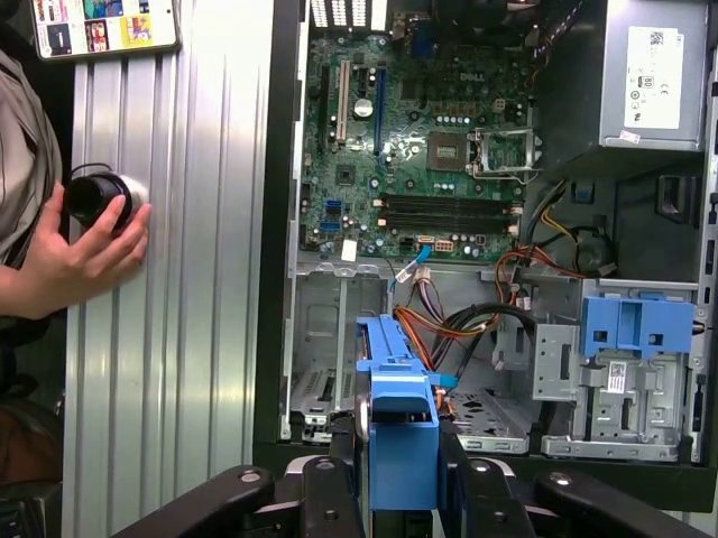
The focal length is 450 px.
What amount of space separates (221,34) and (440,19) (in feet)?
0.847

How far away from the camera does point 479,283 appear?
49.7 cm

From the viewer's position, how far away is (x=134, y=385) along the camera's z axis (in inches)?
20.18

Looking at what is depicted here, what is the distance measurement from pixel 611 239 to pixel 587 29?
0.225 meters

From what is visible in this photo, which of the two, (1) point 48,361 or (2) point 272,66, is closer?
(2) point 272,66

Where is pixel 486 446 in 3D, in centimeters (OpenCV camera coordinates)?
(10.1, 13.6, 35.0)

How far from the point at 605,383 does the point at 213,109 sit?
0.479m

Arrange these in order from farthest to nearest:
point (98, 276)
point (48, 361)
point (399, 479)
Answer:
point (48, 361), point (98, 276), point (399, 479)

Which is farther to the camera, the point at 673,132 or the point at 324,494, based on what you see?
the point at 673,132

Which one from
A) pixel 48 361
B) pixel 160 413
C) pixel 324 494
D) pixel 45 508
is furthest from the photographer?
pixel 48 361

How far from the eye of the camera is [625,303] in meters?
0.338

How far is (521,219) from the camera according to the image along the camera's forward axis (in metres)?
0.486

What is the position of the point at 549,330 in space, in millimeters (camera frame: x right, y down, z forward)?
(148, 43, 344)

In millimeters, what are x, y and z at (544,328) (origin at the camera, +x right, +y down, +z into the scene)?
(144, 42, 344)

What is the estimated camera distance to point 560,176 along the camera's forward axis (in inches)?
17.94

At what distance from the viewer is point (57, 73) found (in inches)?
21.26

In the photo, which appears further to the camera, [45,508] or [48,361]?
[48,361]

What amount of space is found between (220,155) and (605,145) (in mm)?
388

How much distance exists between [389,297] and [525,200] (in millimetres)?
194

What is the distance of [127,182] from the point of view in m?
0.501

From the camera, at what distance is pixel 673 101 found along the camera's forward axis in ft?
1.120

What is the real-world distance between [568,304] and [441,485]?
0.939ft

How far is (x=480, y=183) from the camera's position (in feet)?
1.588
